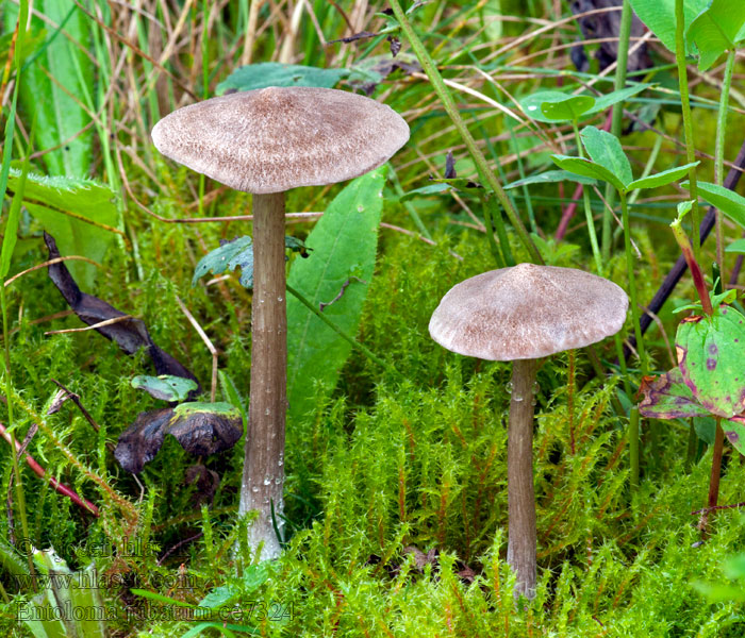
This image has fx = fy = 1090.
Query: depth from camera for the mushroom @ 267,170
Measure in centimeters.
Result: The depth is 18.9 cm.
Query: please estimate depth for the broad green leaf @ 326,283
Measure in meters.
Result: Roughly 0.255 m.
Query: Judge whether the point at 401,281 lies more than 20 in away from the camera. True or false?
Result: false
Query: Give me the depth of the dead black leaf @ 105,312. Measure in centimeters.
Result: Estimated at 24.6 cm.
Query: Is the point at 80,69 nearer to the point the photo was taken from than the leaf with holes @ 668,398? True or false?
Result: false
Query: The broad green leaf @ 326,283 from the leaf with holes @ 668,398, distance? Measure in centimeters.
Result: It's about 8.7 cm.
